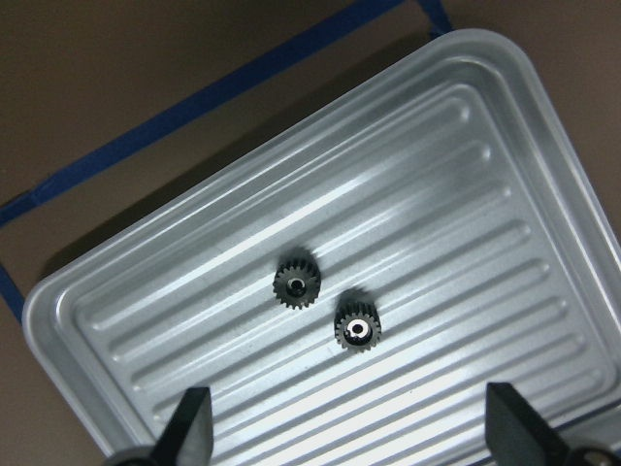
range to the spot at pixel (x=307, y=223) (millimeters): 207
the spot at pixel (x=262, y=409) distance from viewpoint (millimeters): 227
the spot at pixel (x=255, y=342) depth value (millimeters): 220
